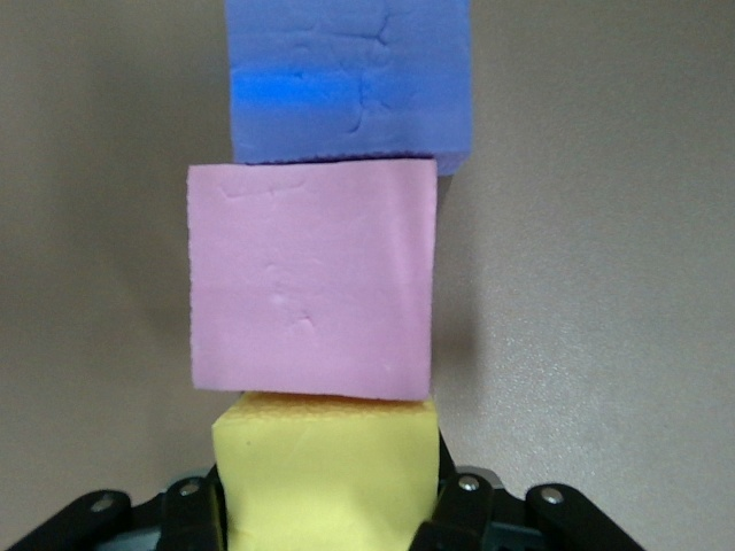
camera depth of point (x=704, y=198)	15.4 cm
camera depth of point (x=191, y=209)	11.2 cm
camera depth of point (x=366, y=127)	10.5 cm
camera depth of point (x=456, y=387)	17.1 cm
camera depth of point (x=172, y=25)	16.9 cm
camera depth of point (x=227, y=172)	10.9 cm
